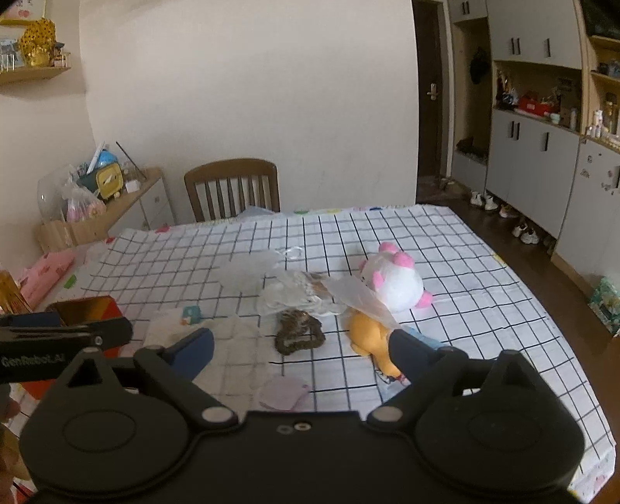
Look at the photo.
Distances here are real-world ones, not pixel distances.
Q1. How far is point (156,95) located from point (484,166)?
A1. Measured point to point, point (156,95) and point (484,166) are 2692 mm apart.

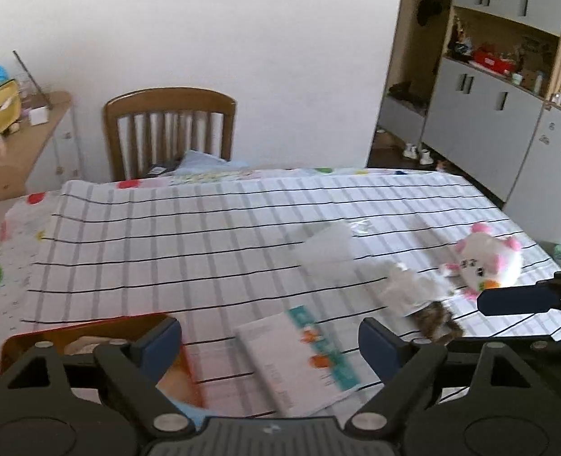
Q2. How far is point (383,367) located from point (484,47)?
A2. Measured point to point, point (383,367) and point (484,47) are 2983 mm apart.

